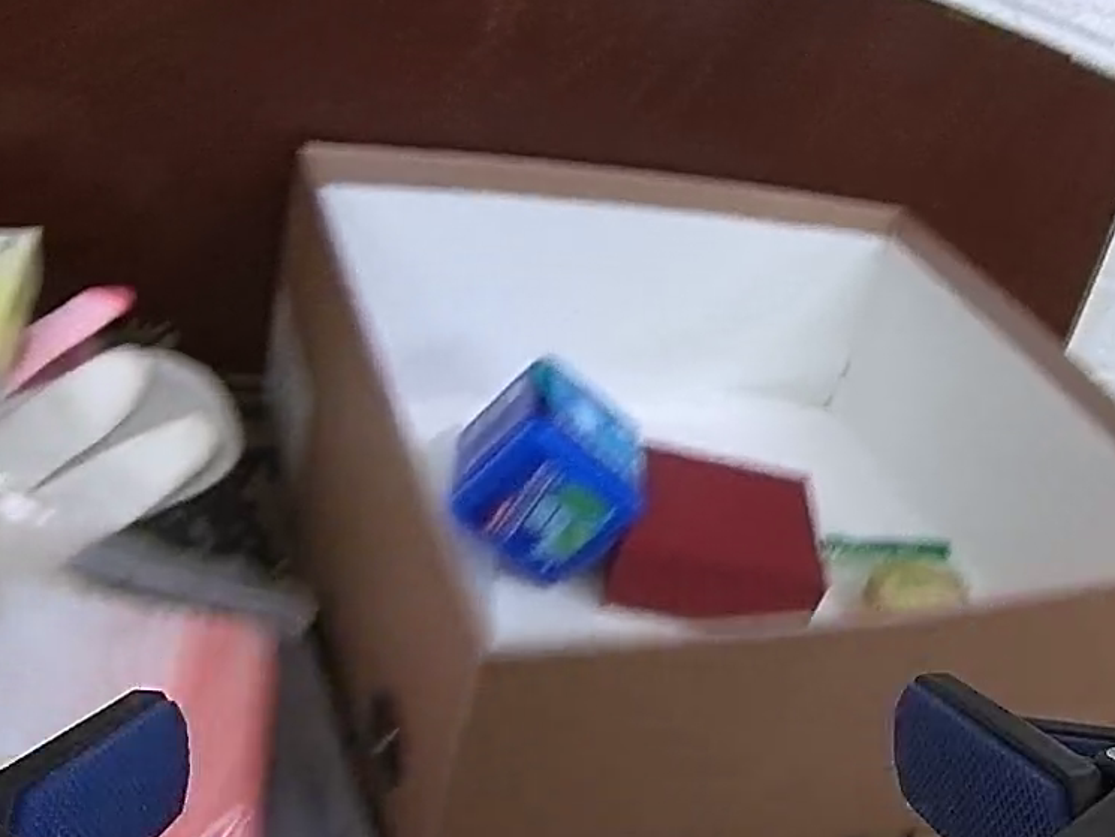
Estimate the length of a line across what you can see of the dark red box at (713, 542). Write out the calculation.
Actual size ≈ 7.5 cm
Edges: (634, 525), (821, 565)
Apparent size = √((821 − 634)² + (565 − 525)²) = 191 px
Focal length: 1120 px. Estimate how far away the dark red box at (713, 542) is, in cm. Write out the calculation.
Depth = focal length × actual size ÷ apparent size = 1120 × 7.5 ÷ 191 = 44.0 cm
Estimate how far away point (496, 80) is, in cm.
44.0
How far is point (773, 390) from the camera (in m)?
0.573
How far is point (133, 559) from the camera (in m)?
0.304
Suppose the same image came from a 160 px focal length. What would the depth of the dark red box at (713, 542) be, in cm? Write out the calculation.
Depth = focal length × actual size ÷ apparent size = 160 × 7.5 ÷ 191 = 6.3 cm
